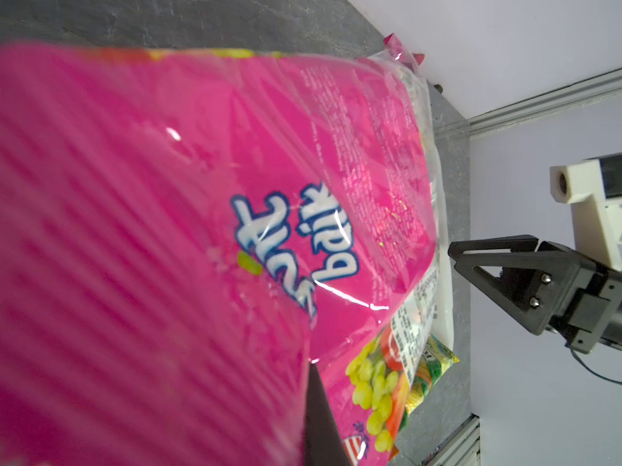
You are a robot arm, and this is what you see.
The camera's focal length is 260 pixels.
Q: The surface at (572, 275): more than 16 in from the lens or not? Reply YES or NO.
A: NO
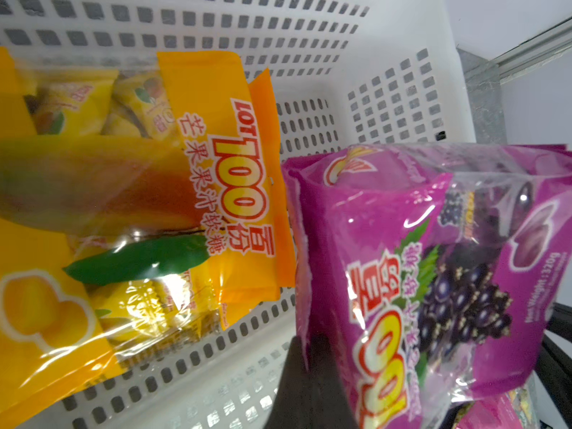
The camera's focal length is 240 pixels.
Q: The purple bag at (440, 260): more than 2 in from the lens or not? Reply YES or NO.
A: YES
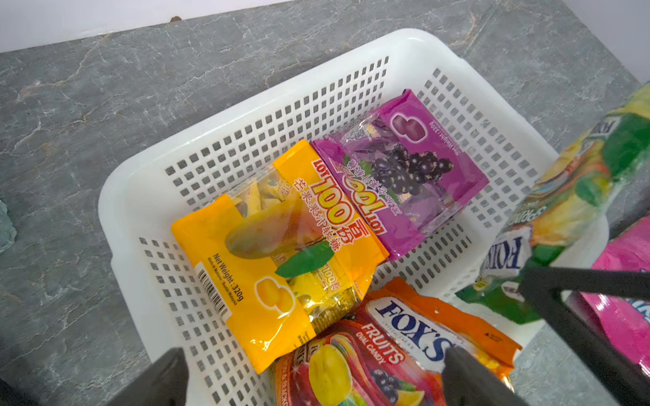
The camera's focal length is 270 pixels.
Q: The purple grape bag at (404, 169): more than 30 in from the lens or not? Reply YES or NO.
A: NO
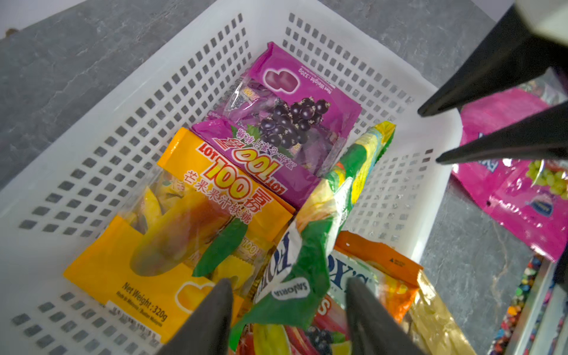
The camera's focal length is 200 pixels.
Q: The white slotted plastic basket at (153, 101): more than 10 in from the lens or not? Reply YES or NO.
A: NO
